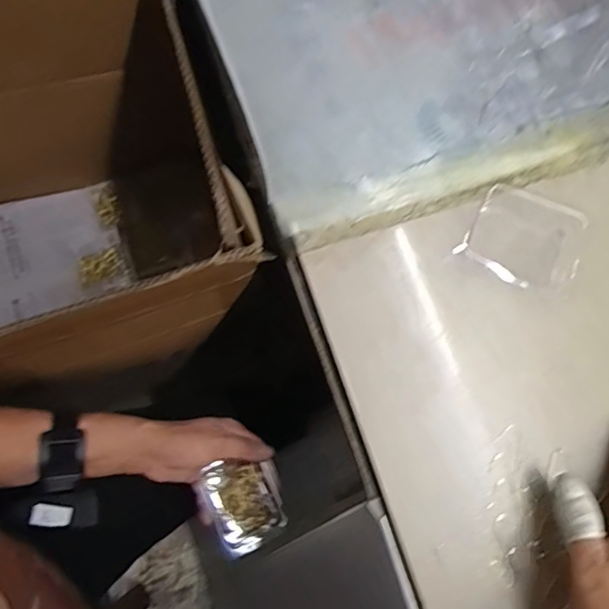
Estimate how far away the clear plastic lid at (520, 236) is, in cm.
40.1
